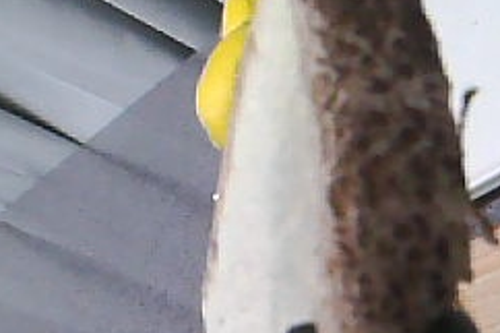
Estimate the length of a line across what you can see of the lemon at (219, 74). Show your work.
Physical size ≈ 6.2 cm
Opposite edges: (207, 135), (228, 33)
Size in pixels = sqrt((228 - 207)^2 + (135 - 33)^2) = 104 px
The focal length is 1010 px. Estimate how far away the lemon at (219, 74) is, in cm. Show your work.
Depth = focal length * physical size / size in pixels = 1010 * 6.2 / 104 = 60.2 cm
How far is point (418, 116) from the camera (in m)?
0.10
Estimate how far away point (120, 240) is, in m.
0.74
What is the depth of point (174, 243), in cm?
65.5
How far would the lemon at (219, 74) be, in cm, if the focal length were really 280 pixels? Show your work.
Depth = focal length * physical size / size in pixels = 280 * 6.2 / 104 = 16.7 cm
